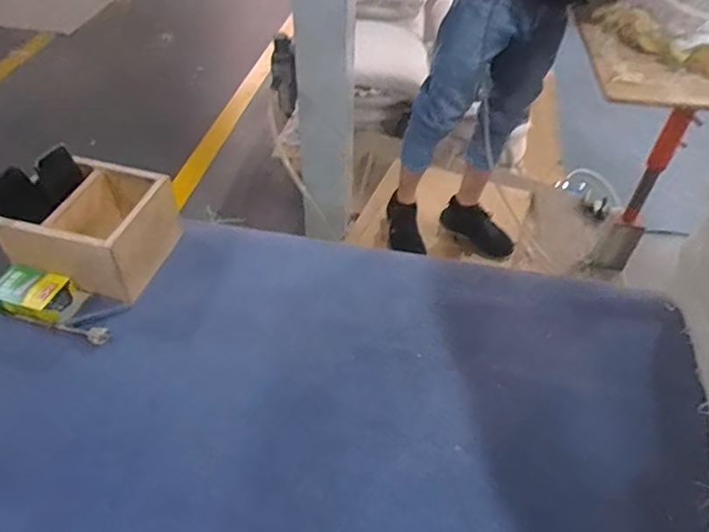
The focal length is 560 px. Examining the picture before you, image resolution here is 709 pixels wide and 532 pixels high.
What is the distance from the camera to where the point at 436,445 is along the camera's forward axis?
79.5 centimetres

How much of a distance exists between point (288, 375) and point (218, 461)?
169 mm

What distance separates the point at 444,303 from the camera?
100.7 centimetres

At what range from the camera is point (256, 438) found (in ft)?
2.644

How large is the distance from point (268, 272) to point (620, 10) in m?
0.879

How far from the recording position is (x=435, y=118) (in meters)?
1.422

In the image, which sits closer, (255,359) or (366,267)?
(255,359)

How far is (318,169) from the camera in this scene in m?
1.595

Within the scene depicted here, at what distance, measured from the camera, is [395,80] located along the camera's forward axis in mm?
2163

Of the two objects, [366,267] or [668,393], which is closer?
[668,393]

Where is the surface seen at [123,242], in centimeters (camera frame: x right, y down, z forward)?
(-37.1, -3.8, 90.6)

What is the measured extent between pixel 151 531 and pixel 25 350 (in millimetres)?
366

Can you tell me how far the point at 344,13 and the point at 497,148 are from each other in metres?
0.544

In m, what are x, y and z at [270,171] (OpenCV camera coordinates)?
(-0.347, -0.395, 2.326)

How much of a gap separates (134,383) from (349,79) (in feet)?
3.037

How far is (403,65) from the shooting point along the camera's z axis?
2.134 m

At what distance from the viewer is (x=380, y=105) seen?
2.200 metres

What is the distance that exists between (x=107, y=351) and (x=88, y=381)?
0.172 feet

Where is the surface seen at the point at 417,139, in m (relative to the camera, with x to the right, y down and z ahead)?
(0.172, -0.341, 1.495)

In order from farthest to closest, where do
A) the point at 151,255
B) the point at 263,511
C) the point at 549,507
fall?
1. the point at 151,255
2. the point at 549,507
3. the point at 263,511

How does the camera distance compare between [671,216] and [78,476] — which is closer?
[78,476]

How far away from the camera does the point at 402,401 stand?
85.7cm

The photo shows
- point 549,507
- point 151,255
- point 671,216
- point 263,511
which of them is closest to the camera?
point 263,511
